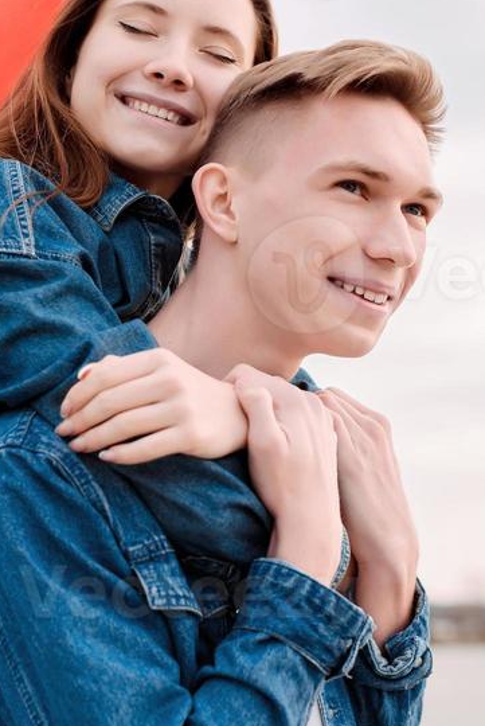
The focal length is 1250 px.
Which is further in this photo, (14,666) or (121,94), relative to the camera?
(121,94)

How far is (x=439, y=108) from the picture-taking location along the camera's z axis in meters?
1.68

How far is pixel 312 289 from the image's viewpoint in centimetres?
154

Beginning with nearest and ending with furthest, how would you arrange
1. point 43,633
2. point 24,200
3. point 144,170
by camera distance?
point 43,633 → point 24,200 → point 144,170

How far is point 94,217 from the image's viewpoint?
65.6 inches

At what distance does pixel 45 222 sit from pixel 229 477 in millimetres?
394

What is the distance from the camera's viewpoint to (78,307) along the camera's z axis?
146 centimetres

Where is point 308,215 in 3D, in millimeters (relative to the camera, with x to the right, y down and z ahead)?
(82, -183, 1549)

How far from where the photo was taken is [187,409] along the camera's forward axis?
1.32m

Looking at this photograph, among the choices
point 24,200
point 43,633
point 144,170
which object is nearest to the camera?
point 43,633

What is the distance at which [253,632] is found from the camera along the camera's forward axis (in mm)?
1312

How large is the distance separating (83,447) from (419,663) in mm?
530

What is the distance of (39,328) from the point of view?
140 cm

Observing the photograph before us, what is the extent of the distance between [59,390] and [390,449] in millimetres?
459

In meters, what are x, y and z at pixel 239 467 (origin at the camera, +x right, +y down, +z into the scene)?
(0.00, 0.12, 1.42)

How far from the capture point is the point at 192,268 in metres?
1.67

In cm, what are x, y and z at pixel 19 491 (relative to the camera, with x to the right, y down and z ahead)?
(-24, 14, 132)

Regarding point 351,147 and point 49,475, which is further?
point 351,147

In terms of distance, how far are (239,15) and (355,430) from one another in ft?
2.16

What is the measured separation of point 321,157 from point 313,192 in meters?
0.05

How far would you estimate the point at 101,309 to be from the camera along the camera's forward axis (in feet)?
4.92

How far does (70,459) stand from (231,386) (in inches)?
8.6

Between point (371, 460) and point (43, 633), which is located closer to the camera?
point (43, 633)
